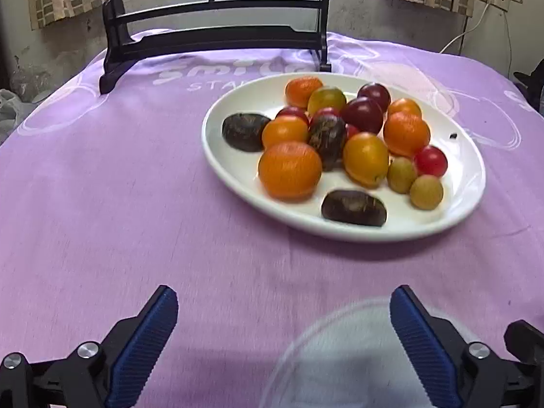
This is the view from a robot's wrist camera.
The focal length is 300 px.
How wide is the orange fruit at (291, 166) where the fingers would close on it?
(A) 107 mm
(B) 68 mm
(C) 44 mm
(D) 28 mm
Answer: C
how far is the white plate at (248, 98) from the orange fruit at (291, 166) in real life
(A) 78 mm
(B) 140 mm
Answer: B
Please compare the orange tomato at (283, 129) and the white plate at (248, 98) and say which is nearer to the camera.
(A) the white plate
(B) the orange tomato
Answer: B
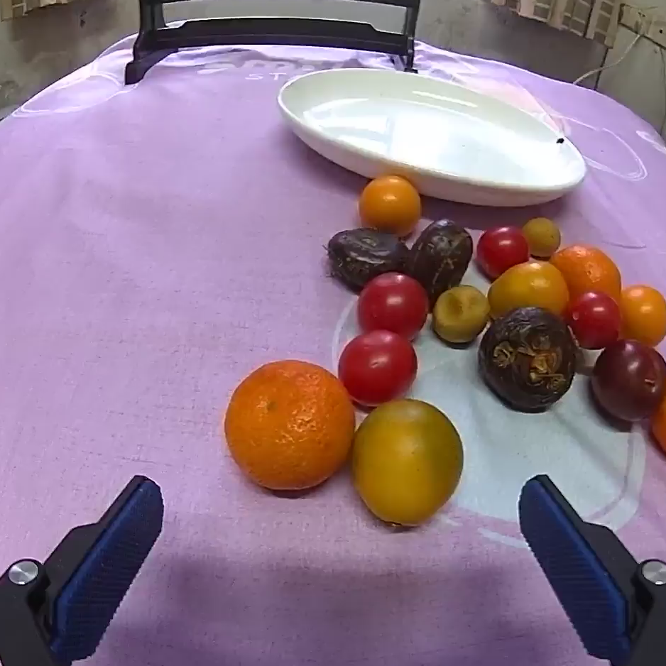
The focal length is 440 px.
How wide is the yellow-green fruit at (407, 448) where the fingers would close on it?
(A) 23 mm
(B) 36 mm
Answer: B
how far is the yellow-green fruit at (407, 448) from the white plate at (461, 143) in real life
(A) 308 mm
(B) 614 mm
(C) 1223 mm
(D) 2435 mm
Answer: A
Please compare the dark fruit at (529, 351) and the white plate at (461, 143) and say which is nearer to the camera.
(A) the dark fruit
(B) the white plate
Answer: A
